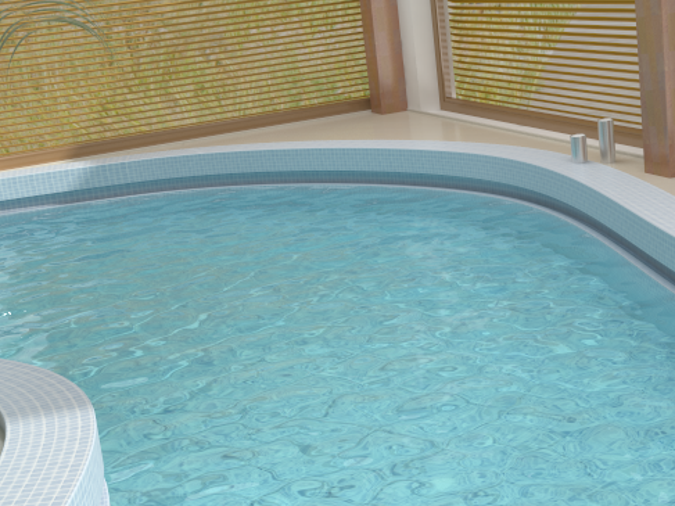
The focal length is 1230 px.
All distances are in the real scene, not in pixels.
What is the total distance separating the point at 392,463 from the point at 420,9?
823cm

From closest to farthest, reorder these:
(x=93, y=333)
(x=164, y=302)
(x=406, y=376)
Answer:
(x=406, y=376) → (x=93, y=333) → (x=164, y=302)

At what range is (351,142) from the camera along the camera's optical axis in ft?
35.8

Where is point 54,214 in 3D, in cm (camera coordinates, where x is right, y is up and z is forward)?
(-252, 35, 1098)

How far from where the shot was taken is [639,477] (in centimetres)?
461

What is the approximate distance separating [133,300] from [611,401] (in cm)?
357

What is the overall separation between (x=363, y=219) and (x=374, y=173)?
1.38 m

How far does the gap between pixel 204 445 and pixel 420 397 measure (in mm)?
1016

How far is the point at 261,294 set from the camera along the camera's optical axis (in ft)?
25.1

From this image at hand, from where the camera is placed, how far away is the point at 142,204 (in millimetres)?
10964

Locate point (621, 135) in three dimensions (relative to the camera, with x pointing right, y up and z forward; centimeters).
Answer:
(226, 94, 974)

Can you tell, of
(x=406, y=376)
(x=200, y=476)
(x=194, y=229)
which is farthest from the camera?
(x=194, y=229)

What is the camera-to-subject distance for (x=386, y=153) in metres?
10.4

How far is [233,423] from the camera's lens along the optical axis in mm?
5618

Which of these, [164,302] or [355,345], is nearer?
[355,345]

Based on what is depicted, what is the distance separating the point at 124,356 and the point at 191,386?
29.0 inches

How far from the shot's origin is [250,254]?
28.6 ft

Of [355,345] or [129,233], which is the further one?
[129,233]

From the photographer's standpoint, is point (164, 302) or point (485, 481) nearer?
point (485, 481)

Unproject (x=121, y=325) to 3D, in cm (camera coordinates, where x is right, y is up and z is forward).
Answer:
(-129, -43, 736)

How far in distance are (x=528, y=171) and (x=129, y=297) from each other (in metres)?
3.11

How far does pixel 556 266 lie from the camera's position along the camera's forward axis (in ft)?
24.6

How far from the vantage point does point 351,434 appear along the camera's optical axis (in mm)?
5337
